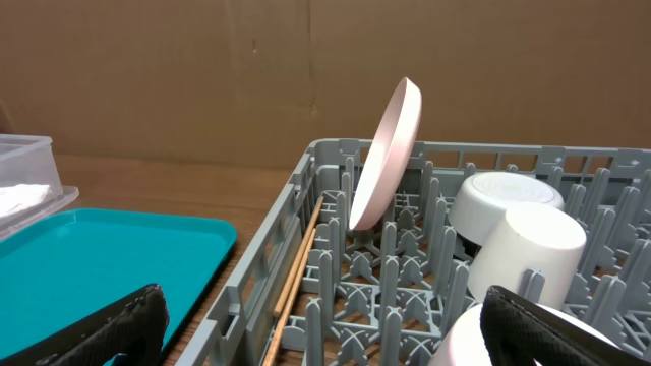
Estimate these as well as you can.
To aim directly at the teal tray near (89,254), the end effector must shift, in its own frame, down.
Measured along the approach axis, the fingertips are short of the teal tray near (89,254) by 26.8 cm.
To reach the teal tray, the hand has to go left.
